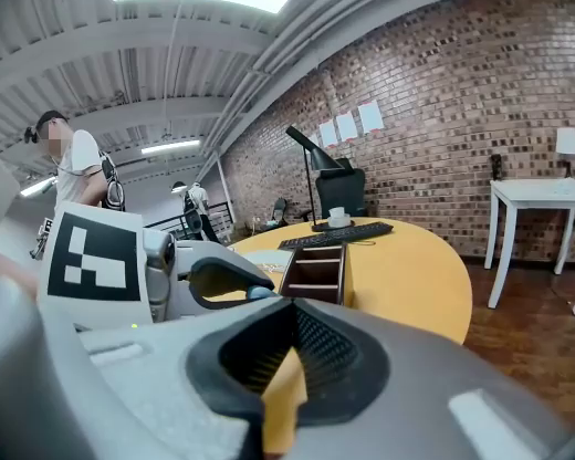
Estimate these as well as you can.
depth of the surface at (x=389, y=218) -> 161.4 cm
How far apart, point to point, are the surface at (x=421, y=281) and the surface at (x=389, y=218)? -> 156.8 cm
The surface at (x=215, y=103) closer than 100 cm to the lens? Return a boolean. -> false
